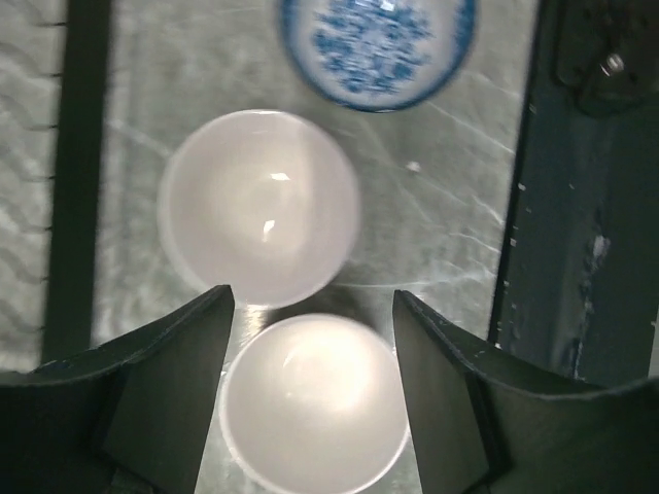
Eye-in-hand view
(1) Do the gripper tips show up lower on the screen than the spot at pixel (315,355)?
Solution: no
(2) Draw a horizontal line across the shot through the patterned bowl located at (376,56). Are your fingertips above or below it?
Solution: below
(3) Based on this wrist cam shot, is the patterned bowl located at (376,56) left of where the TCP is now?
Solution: no
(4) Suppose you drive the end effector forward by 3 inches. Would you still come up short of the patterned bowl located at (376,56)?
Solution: yes
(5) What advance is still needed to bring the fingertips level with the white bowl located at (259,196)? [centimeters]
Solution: 13.9 centimeters
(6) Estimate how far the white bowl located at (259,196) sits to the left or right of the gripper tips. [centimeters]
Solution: left: 4.6 centimeters
